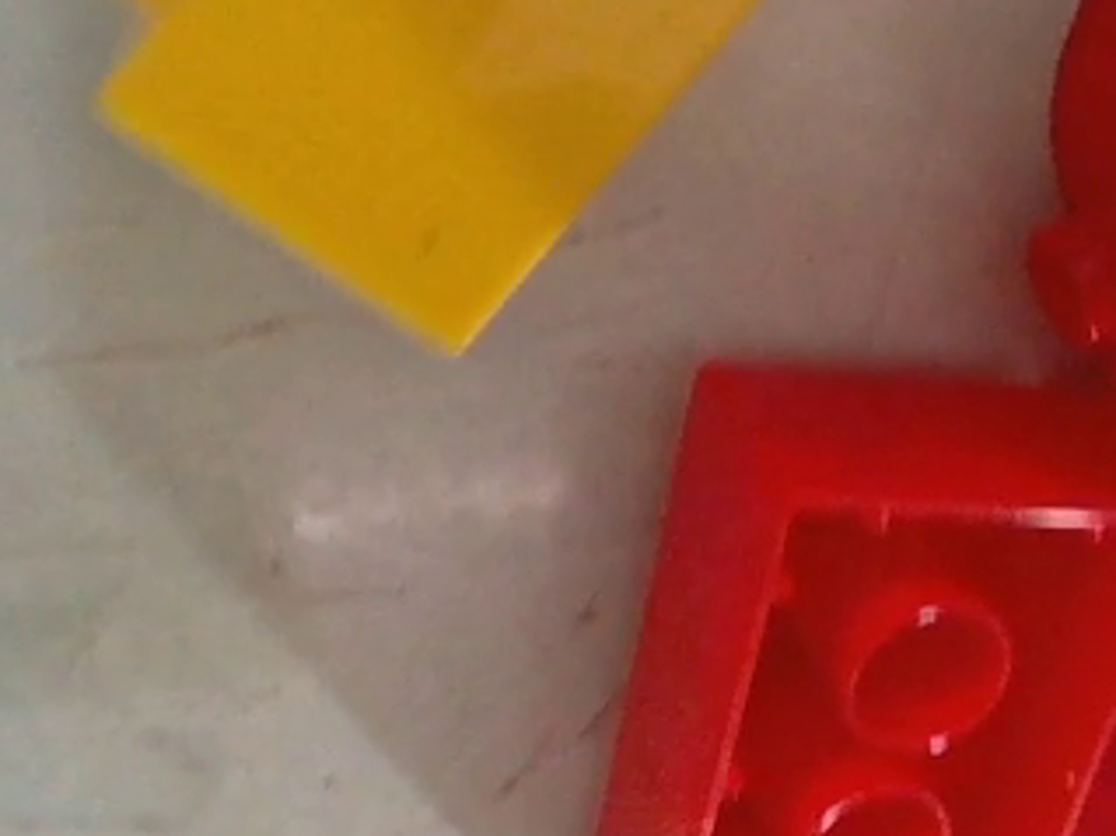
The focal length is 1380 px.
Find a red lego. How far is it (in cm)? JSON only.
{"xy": [918, 571], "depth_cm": 9.3}
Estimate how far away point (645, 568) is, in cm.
11.2
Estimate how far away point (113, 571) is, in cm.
9.9
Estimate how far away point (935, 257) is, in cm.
10.6
